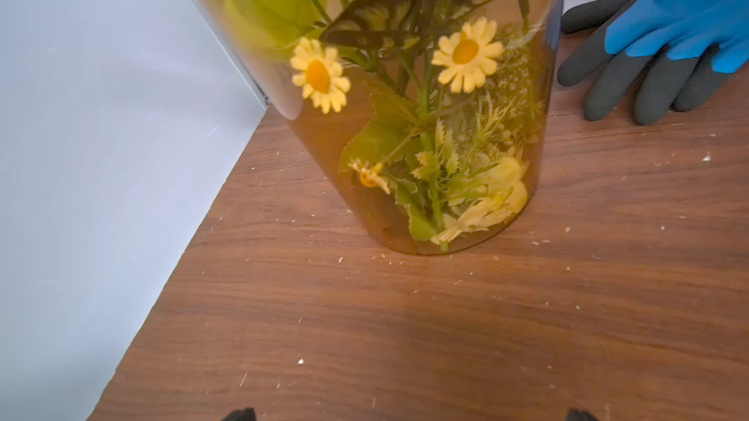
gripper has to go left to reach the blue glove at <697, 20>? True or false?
False.
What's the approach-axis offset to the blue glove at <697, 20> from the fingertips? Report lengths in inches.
7.7
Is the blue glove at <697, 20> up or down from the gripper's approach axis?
up
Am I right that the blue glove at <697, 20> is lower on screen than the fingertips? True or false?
False.
